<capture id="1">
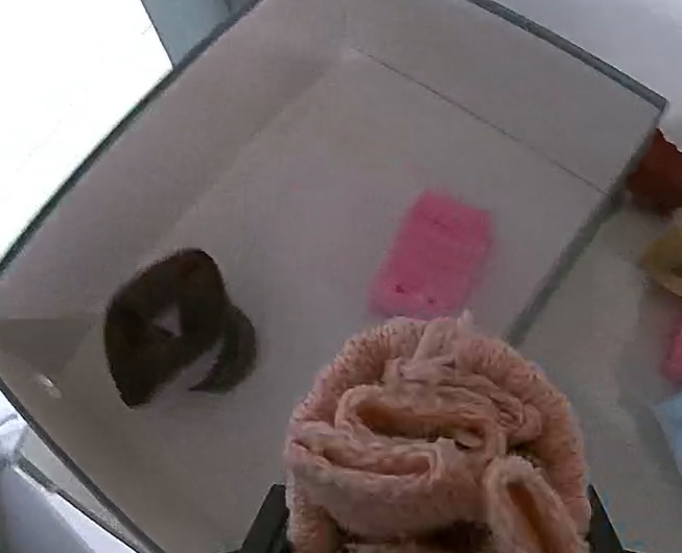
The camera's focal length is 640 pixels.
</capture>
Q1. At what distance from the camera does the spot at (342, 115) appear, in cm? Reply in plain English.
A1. The spot at (342, 115) sits about 38.4 centimeters away.

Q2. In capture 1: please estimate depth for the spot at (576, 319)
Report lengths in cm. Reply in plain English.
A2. I'd say 32.3 centimeters.

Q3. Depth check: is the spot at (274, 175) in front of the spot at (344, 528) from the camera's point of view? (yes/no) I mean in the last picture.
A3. no

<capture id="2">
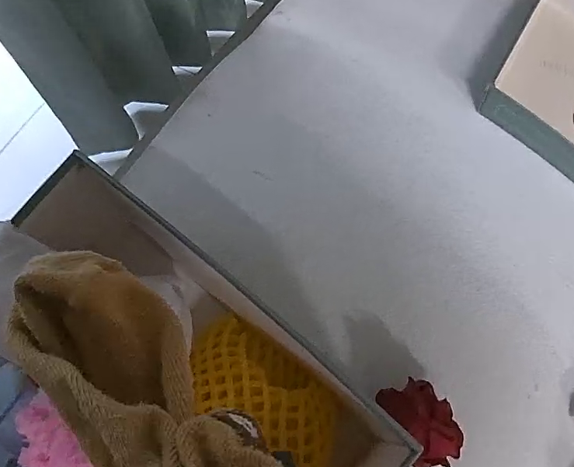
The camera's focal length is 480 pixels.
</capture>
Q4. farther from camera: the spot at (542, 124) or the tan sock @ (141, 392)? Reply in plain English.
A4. The spot at (542, 124) is the more distant one.

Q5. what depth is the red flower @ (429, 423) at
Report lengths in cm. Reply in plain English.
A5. The red flower @ (429, 423) sits about 22.1 centimeters away.

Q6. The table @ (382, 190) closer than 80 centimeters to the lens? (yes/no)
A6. yes

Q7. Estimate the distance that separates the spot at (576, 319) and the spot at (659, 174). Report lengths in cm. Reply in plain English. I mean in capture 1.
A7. Around 9.2 centimeters.

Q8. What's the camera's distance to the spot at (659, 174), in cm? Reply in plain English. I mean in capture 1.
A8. I'd say 31.3 centimeters.

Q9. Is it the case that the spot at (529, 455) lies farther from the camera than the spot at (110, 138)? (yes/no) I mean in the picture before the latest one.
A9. no

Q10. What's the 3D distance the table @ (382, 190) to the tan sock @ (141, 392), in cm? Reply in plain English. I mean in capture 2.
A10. Around 22.8 centimeters, point to point.

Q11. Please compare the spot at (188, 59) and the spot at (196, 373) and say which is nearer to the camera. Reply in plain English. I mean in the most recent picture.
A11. That's the spot at (196, 373).

